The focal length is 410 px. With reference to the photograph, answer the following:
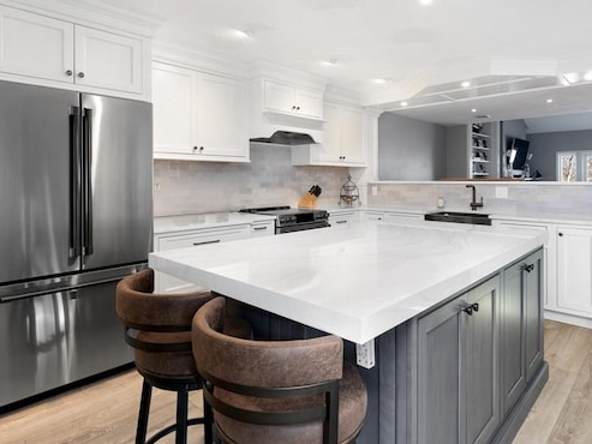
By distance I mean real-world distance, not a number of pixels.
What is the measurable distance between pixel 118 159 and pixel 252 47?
161 cm

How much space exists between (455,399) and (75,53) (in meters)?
2.83

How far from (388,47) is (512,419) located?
2.98m

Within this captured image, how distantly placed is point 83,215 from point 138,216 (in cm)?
35

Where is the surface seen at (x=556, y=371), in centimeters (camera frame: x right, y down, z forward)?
(174, 100, 270)

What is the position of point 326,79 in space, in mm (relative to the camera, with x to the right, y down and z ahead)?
(343, -1606, 4643)

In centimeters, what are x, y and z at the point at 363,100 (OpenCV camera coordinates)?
(90, -162, 544)

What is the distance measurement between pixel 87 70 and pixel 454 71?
3329mm

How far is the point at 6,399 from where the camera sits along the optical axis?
2.38m

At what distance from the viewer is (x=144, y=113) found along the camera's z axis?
290 cm

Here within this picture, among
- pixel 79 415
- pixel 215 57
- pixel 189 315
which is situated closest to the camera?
pixel 189 315

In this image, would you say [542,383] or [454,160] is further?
[454,160]

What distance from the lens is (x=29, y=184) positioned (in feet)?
7.87

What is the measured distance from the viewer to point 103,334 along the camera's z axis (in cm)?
274

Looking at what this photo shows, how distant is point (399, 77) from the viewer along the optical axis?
4.59m

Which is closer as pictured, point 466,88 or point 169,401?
point 169,401

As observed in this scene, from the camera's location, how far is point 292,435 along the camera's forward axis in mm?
1050

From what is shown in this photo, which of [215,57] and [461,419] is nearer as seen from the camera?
[461,419]

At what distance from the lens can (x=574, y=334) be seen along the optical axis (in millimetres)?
3365

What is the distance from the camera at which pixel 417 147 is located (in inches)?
274

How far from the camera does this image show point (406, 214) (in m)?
4.88

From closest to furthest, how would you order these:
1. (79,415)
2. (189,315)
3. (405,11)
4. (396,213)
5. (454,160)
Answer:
(189,315) < (79,415) < (405,11) < (396,213) < (454,160)

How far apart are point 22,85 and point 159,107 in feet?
3.72
